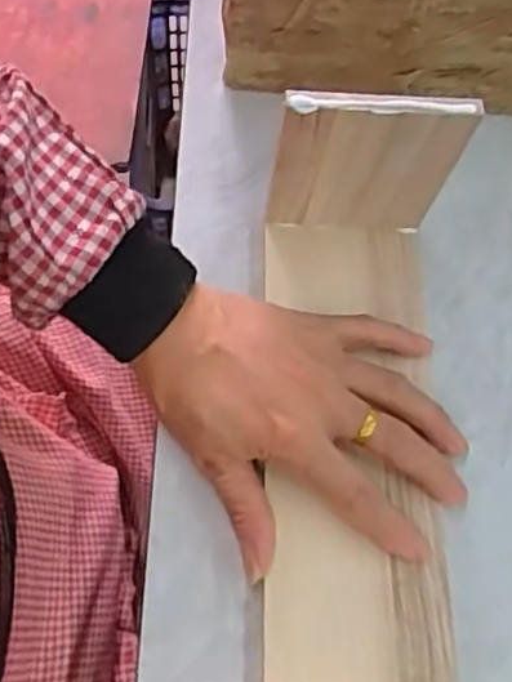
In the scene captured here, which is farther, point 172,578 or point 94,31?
point 94,31

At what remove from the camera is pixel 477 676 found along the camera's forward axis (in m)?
0.363

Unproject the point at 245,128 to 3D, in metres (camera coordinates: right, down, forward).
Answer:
(-0.006, -0.132, 0.454)

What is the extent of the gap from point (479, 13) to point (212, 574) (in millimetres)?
313

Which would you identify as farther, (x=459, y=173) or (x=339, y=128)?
(x=459, y=173)

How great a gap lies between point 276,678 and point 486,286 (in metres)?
0.231

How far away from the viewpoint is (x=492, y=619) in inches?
14.65

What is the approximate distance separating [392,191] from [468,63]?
0.320ft

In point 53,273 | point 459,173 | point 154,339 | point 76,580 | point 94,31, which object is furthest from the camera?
point 94,31

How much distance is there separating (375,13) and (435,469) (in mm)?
236

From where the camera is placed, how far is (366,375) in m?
0.370

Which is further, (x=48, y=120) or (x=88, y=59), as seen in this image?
(x=88, y=59)

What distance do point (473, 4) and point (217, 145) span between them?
0.539 ft

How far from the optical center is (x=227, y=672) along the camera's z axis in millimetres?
356

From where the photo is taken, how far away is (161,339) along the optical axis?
13.77 inches

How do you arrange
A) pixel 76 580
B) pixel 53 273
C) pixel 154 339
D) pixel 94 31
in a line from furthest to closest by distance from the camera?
pixel 94 31 > pixel 76 580 > pixel 154 339 > pixel 53 273

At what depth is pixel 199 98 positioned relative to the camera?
46.6cm

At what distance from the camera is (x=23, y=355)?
0.447 meters

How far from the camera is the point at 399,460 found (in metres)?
0.363

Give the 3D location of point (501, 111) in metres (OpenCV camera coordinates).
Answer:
(0.151, -0.142, 0.460)

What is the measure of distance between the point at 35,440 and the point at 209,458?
0.358 ft

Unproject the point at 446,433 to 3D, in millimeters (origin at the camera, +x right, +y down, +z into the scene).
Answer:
(94, 45, 383)

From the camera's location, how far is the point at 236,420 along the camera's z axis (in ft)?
1.139
